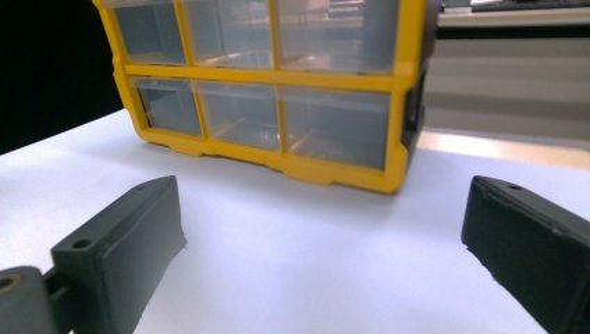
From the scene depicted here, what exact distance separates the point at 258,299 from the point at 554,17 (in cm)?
120.8

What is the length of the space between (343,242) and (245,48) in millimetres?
221

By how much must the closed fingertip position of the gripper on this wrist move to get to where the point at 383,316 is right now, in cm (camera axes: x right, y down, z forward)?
(4.9, 9.1, 8.4)

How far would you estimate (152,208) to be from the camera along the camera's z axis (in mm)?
79

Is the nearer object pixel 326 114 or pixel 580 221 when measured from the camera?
pixel 580 221

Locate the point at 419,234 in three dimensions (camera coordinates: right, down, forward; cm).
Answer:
(10.7, 5.8, 25.8)

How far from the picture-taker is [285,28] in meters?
0.29

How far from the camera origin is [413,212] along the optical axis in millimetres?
284

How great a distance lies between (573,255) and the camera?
61 mm

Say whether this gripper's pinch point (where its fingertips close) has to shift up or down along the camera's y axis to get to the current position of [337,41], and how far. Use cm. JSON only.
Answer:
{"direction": "up", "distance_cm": 11.9}

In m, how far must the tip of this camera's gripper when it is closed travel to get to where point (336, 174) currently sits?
0.21

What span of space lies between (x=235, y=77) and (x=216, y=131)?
94mm

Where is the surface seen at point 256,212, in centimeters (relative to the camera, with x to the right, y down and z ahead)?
(-3.8, 4.5, 30.1)

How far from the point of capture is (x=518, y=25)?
100.0 centimetres

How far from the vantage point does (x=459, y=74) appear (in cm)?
116.6

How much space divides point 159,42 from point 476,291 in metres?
0.41

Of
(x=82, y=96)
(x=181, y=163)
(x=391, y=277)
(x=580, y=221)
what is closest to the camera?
(x=580, y=221)

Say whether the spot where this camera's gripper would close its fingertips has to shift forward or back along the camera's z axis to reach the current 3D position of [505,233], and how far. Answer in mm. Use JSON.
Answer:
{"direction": "back", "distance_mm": 34}

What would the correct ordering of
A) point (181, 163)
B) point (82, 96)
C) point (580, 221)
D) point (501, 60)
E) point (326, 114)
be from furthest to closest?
point (82, 96), point (501, 60), point (181, 163), point (326, 114), point (580, 221)

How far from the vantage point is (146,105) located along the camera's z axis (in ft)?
1.46

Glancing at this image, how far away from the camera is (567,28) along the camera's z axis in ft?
3.14

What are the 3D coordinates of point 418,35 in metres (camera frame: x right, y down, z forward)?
(0.096, -0.102, 0.234)

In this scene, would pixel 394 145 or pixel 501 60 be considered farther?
pixel 501 60

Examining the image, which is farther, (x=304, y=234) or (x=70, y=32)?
(x=70, y=32)

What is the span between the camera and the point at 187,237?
278 millimetres

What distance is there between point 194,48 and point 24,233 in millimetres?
260

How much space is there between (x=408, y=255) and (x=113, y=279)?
223 mm
